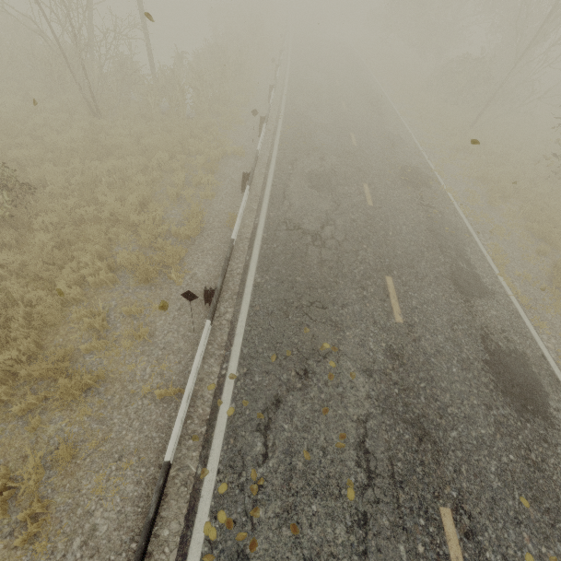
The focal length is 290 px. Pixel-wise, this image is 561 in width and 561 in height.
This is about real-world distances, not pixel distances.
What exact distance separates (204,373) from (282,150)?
33.7 feet

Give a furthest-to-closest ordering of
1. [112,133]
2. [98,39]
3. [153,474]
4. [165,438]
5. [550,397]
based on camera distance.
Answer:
[98,39] → [112,133] → [550,397] → [165,438] → [153,474]

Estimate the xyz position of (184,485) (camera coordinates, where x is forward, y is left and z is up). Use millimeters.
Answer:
(4488, 1472, -3148)

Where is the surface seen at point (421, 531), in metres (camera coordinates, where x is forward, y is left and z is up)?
(4.33, -2.06, -3.68)

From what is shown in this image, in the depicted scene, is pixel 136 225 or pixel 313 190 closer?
pixel 136 225

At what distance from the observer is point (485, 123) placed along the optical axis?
65.5 feet

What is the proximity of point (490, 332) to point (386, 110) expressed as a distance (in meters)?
16.6

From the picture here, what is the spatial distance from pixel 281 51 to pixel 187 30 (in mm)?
15193

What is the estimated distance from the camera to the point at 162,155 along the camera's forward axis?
10438 millimetres

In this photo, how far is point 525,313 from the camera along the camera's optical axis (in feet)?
26.3

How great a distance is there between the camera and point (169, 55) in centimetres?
2337

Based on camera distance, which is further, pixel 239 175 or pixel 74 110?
pixel 74 110

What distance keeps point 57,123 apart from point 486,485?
17.0 metres

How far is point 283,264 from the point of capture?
7.85 meters

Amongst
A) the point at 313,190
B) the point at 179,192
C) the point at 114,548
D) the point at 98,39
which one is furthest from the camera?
the point at 98,39

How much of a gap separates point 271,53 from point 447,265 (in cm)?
2706

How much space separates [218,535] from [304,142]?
13.7m

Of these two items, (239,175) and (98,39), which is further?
(98,39)

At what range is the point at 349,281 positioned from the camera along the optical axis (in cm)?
768

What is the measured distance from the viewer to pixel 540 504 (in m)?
4.83

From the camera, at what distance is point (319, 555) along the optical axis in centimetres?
403

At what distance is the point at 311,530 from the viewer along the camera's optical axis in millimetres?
4196
